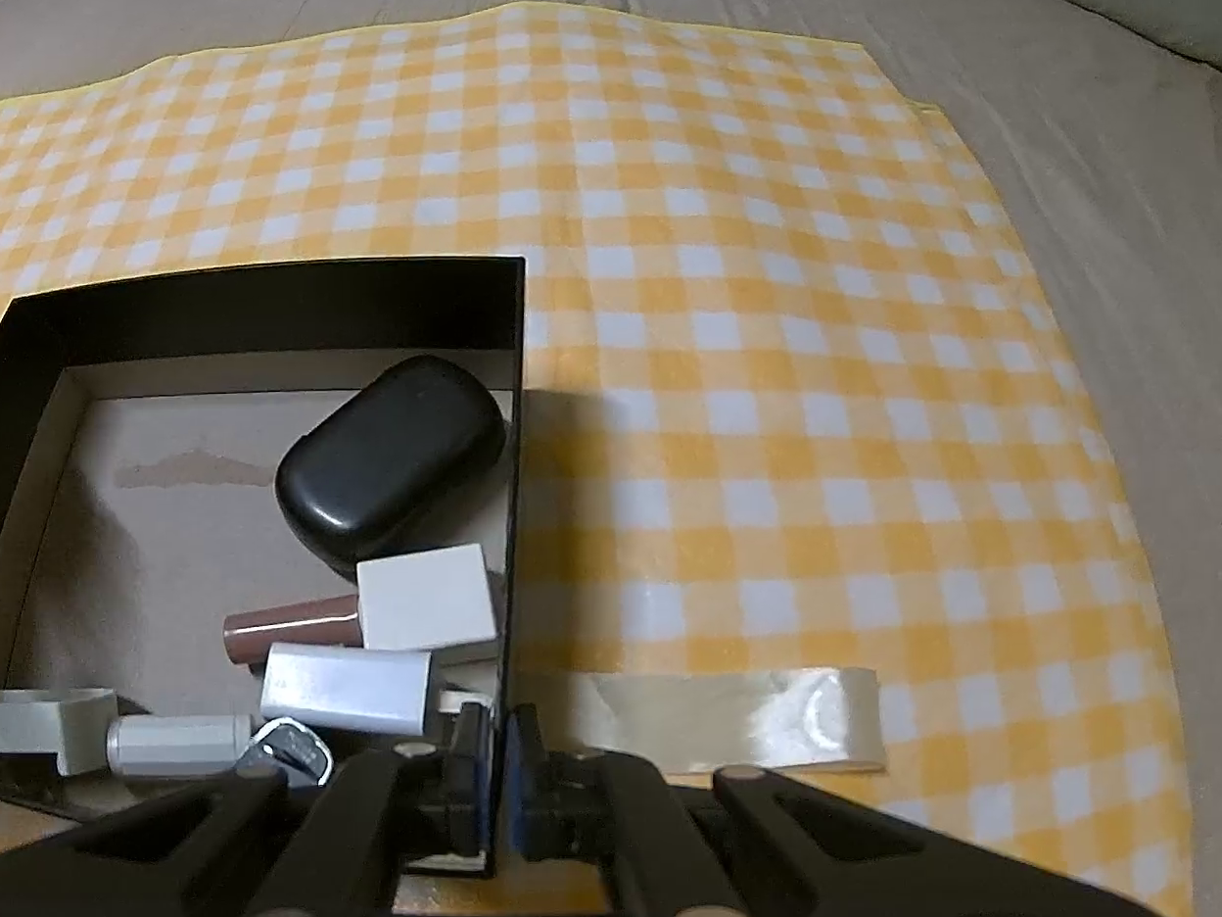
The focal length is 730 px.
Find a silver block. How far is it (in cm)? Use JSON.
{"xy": [347, 692], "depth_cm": 18.8}
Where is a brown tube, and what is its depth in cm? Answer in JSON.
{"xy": [290, 628], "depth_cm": 21.6}
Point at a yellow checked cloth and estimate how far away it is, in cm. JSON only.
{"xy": [782, 349], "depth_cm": 27.6}
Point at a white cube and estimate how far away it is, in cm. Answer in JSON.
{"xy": [425, 599], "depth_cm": 21.3}
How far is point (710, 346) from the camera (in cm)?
27.7
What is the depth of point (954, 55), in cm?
40.5
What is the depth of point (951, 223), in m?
0.315
